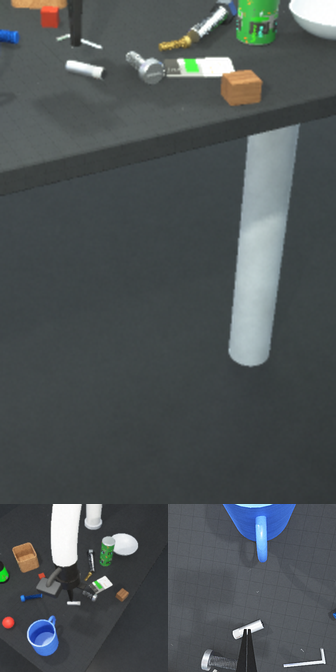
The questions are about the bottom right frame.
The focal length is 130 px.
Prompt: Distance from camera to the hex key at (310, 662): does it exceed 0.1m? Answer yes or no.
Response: Yes.

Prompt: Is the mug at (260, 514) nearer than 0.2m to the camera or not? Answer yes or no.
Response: Yes.

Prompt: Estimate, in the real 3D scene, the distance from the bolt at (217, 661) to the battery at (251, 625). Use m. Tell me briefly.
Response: distance from the bolt at (217, 661) to the battery at (251, 625) is roughly 0.080m

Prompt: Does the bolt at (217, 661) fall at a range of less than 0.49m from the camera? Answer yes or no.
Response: Yes.

